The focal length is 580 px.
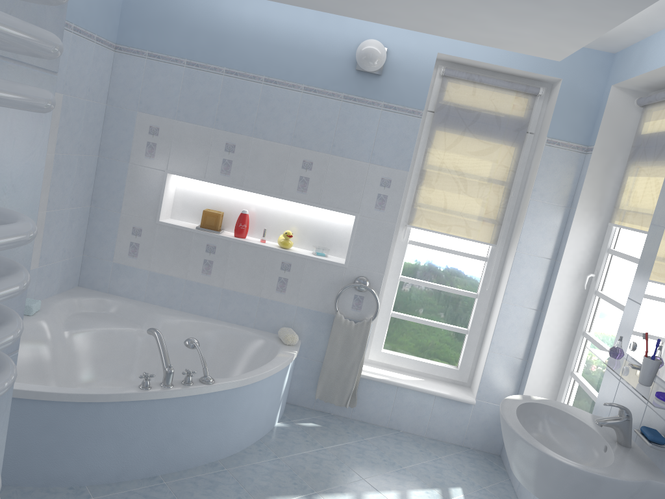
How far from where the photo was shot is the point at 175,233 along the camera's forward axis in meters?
3.77

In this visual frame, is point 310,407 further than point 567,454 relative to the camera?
Yes

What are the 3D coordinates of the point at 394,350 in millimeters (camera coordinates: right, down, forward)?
(426, 694, 3956)

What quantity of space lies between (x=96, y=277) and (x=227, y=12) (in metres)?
1.92

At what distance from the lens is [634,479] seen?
188 cm

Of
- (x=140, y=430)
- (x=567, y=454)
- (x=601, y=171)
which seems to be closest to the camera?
(x=567, y=454)

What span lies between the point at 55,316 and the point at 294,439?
5.14 feet

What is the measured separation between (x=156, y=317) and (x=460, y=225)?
2.05m

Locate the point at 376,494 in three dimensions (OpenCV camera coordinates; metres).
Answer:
(0.23, 1.28, 3.01)

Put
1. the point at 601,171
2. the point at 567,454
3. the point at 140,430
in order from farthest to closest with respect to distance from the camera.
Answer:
1. the point at 601,171
2. the point at 140,430
3. the point at 567,454

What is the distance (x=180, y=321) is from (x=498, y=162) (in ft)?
7.48

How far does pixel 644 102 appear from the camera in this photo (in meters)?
3.16

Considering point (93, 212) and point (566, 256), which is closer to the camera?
point (566, 256)

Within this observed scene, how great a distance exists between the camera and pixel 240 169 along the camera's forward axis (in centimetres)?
367

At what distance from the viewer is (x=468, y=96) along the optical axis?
366 centimetres

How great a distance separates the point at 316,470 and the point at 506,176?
214 centimetres

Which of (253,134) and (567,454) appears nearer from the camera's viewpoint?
(567,454)

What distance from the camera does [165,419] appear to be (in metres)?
2.70

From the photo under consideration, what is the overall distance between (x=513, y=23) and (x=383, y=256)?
1.60 m

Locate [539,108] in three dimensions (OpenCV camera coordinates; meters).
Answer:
(1.31, -0.89, 3.65)

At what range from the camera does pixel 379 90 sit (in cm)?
353

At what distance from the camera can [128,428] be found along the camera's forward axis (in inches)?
103

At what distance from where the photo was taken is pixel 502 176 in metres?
3.71
